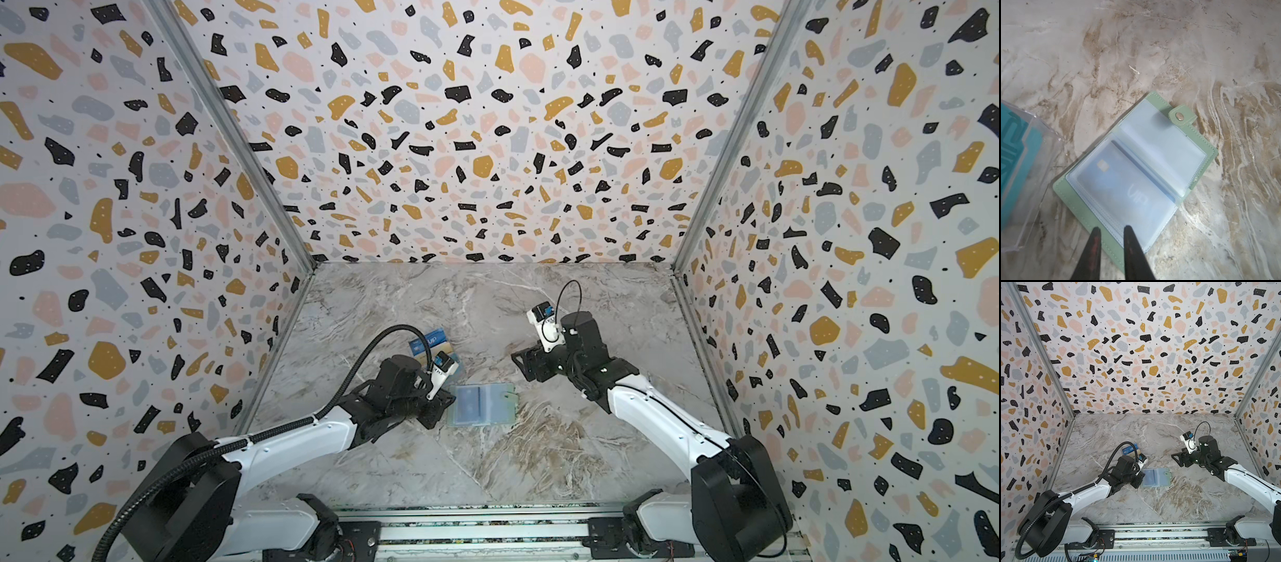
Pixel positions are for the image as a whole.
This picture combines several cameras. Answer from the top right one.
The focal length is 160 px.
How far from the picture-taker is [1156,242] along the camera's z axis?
15.7 centimetres

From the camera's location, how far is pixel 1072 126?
0.169 meters

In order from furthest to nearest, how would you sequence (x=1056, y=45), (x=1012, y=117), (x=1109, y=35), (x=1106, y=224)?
(x=1109, y=35) > (x=1056, y=45) > (x=1106, y=224) > (x=1012, y=117)

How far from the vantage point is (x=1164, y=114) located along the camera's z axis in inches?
7.78

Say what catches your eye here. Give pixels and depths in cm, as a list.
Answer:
- card holder (1135,169): 16.0 cm
- table (1206,61): 25.8 cm

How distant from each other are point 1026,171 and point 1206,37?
12.05 inches

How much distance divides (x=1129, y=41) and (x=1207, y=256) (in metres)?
0.262

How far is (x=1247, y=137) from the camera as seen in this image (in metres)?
0.229

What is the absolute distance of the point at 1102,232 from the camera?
5.56 inches

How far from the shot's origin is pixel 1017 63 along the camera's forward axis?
6.90 inches

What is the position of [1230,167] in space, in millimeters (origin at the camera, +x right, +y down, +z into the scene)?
(102, 31, 208)

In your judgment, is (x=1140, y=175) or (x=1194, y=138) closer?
(x=1140, y=175)

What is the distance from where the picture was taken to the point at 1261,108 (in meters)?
0.253

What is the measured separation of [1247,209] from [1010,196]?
9.55 inches

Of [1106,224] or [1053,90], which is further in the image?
[1053,90]

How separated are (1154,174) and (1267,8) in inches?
14.39

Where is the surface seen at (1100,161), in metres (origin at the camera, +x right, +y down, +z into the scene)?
(-0.041, 0.021, 0.153)

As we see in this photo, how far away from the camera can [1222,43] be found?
27.8cm
